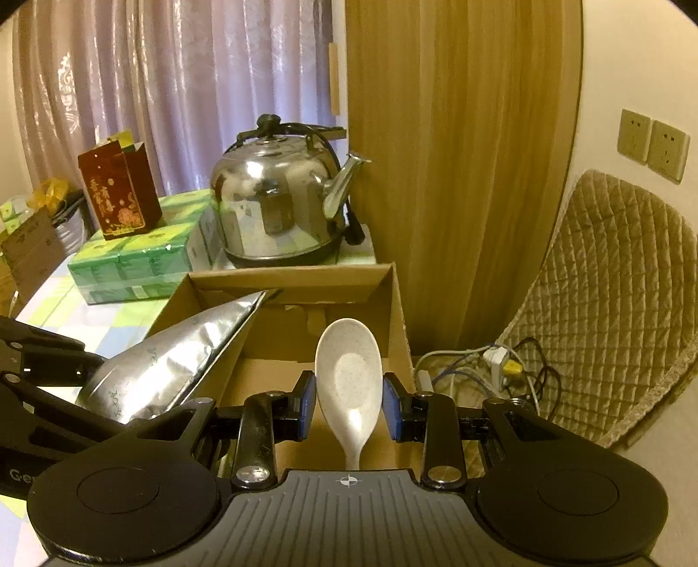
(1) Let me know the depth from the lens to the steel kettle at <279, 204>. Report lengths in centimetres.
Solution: Roughly 47.6 cm.
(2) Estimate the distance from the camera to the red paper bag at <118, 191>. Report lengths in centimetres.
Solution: Roughly 41.4 cm.
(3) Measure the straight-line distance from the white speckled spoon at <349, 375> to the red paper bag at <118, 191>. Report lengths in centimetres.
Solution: Roughly 50.2 cm.
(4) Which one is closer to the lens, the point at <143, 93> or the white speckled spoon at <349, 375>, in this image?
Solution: The white speckled spoon at <349, 375>.
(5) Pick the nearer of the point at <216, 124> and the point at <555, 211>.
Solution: The point at <555, 211>.
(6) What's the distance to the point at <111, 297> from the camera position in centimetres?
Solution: Roughly 47.4 cm.
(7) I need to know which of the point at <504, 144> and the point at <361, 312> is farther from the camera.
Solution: The point at <504, 144>.
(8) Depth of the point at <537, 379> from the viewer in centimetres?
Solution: Roughly 64.2 cm.
